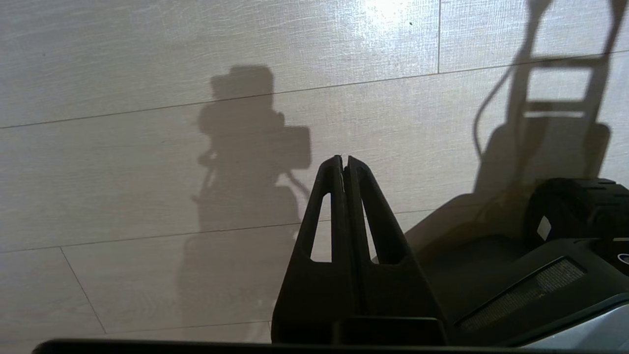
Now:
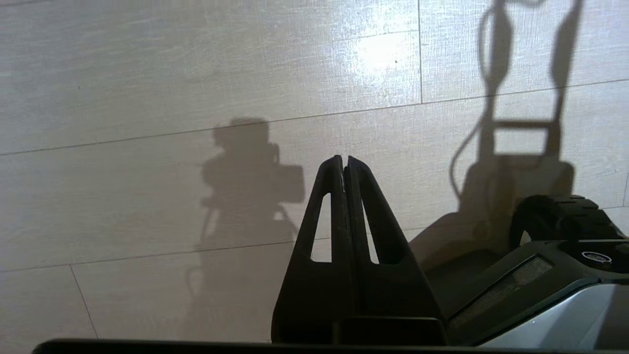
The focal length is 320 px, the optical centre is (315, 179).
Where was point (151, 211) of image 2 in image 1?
[139, 193]
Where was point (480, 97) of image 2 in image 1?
[506, 66]
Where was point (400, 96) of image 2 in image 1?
[414, 64]
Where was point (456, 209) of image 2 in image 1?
[470, 190]
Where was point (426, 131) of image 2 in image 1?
[441, 105]
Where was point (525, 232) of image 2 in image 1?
[544, 218]
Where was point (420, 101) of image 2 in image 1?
[437, 71]
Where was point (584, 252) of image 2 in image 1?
[619, 255]
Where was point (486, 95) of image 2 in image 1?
[513, 64]
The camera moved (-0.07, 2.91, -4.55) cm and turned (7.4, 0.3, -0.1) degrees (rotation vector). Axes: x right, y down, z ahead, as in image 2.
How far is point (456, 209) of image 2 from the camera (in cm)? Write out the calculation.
Match in image 1: (470, 190)
Lens distortion: small
Corrected for the turn = (470, 190) rotated by (-7.4, -0.3, 0.1) degrees = (470, 232)
Parallax in y = 232 − 209 = 23 px
Pixels from centre = 232 − 179 = 53 px
Depth = (focal length × move down − pixels from centre × move ahead) / parallax = (320 × 2.91 − 53 × (-4.55)) / 23 = (931.2 − (-241.15)) / 23 = 1172.35 / 23 = 51.0 cm
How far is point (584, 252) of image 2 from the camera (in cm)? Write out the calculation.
Match in image 1: (619, 255)
Lens distortion: small
Corrected for the turn = (619, 255) rotated by (-7.4, -0.3, 0.1) degrees = (628, 300)
Parallax in y = 300 − 252 = 48 px
Pixels from centre = 300 − 179 = 121 px
Depth = (focal length × move down − pixels from centre × move ahead) / parallax = (320 × 2.91 − 121 × (-4.55)) / 48 = (931.2 − (-550.55)) / 48 = 1481.75 / 48 = 30.9 cm
